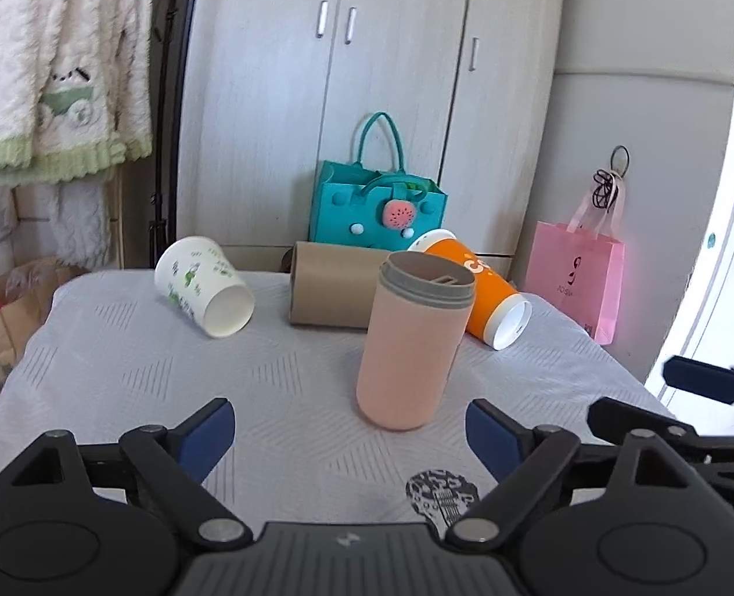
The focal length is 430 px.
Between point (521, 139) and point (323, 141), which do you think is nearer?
point (323, 141)

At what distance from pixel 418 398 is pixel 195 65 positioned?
92.7 cm

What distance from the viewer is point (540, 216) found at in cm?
127.9

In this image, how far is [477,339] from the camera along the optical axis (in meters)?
0.440

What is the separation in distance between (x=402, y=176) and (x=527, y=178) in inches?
21.04

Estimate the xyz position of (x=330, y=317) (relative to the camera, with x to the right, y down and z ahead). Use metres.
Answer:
(-0.033, 0.017, 0.389)

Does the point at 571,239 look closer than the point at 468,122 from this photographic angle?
Yes

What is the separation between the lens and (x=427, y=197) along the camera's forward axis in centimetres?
96.1

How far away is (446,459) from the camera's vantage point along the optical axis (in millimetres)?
274

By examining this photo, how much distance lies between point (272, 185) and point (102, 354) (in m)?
0.805

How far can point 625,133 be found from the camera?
0.924 metres

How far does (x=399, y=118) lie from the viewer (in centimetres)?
106.2

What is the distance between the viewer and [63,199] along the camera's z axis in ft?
2.690

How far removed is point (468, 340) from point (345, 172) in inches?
26.45

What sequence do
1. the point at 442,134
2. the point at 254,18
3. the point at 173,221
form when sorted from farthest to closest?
the point at 442,134
the point at 173,221
the point at 254,18

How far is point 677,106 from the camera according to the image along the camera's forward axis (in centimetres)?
74.3

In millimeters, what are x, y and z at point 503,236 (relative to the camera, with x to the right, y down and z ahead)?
(439, -198, 1343)
